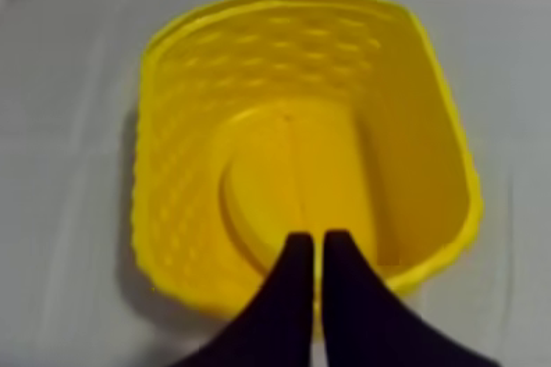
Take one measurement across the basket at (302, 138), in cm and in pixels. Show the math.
True size ≈ 19.2 cm
Edges: (136, 170), (458, 124)
Size in the image = √((458 − 136)² + (170 − 124)²) = 325 px
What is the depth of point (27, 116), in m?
0.476
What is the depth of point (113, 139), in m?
0.457
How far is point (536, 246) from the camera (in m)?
0.395
